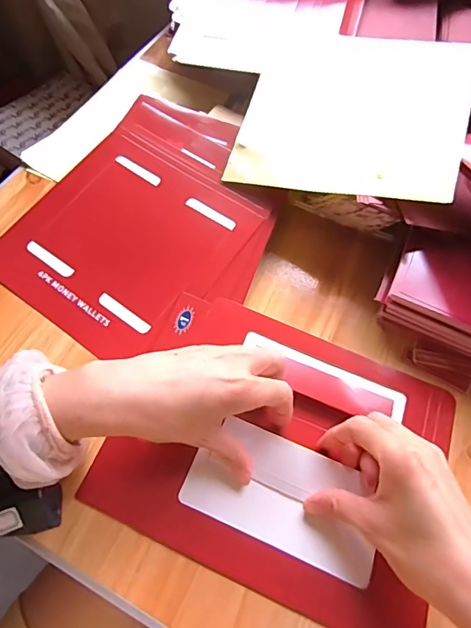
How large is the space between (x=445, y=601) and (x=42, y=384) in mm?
275

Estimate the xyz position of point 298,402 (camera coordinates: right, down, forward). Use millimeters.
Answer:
(53, 76, 407)

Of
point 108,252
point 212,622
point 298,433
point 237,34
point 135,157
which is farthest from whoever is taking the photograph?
point 237,34

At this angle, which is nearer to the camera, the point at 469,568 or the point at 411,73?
the point at 469,568

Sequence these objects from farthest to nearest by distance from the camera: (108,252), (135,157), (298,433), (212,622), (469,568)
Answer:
(135,157)
(108,252)
(298,433)
(212,622)
(469,568)

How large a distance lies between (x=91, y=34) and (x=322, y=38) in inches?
23.27

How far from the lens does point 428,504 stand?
0.956 feet

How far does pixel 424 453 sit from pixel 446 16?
1.731 feet

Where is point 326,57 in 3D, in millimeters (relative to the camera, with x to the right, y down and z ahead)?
(102, -294, 526)

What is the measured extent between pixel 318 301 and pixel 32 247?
0.945ft

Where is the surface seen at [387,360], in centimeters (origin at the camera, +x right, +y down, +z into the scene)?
(13.6, 4.1, 42.9)

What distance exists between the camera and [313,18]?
0.55m

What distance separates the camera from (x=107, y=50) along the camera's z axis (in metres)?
0.94

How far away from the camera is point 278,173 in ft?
1.51

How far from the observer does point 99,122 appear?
558mm

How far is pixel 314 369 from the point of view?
1.376 feet

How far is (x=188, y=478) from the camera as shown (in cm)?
36.0

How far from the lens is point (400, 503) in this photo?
0.30 meters

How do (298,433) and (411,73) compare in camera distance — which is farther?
(411,73)

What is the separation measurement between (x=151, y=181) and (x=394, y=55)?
0.30 metres

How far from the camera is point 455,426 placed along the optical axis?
0.41 m

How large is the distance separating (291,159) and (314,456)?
28.3cm

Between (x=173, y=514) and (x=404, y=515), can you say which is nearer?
(x=404, y=515)
